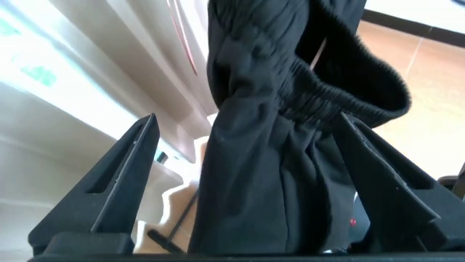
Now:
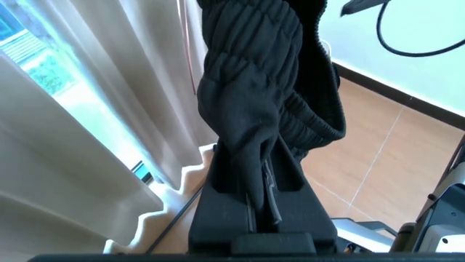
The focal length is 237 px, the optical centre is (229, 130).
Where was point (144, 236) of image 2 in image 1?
[172, 212]
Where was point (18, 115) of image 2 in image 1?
[15, 124]
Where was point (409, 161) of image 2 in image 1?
[431, 99]
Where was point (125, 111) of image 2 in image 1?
[125, 98]
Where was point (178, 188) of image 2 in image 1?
[194, 162]
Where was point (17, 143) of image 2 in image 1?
[23, 152]
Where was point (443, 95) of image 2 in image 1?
out of view
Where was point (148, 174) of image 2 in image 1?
[162, 153]
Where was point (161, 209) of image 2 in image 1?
[181, 183]
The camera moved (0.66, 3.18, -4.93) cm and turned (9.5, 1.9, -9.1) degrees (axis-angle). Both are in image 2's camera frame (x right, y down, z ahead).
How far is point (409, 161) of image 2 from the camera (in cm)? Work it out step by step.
In image 1: (431, 99)
Lens distortion: small
Without the rotation = (431, 99) rotated by (-9.5, -1.9, 9.1) degrees = (418, 170)
Parallax in x = 418 - 409 = 9 px, too small to triangulate
Estimated depth ≈ 131.2 cm
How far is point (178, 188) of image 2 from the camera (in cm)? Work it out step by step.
In image 1: (194, 162)
Lens distortion: small
Without the rotation = (194, 162) rotated by (-9.5, -1.9, 9.1) degrees = (177, 197)
Parallax in y = 197 - 188 = 9 px, too small to triangulate
Estimated depth ≈ 131.7 cm
